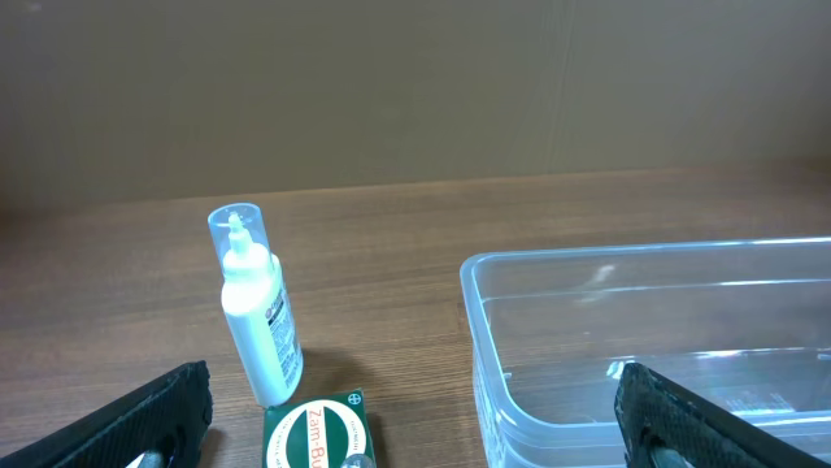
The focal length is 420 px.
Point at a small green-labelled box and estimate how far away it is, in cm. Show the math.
Position in the image: (316, 434)
Endpoints: (264, 428), (368, 428)
Size in the image = 368 − 264 = 104 px
Physical size ≈ 6.2 cm
Distance = focal length × physical size ÷ size in the image = 420 × 6.2 ÷ 104 = 25.0 cm
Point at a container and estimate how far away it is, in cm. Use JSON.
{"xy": [705, 310], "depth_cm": 30.3}
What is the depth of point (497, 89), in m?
0.564
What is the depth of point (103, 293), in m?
0.414
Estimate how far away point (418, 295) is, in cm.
39.6
